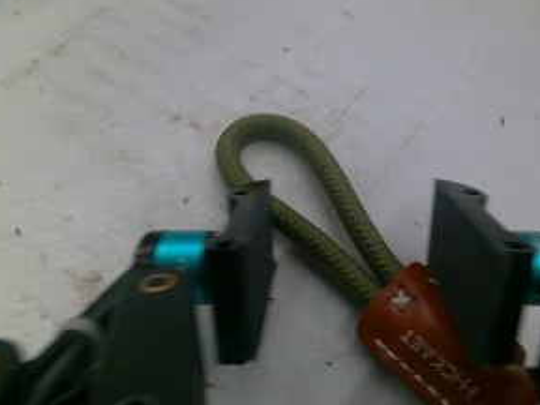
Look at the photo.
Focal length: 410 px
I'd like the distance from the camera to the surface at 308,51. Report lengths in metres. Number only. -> 0.154
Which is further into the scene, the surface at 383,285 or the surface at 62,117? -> surface at 62,117
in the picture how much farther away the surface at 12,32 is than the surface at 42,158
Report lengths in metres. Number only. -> 0.029
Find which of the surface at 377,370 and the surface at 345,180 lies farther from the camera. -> surface at 345,180
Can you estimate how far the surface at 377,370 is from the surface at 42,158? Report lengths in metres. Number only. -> 0.115
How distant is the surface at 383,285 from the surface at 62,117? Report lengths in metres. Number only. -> 0.114
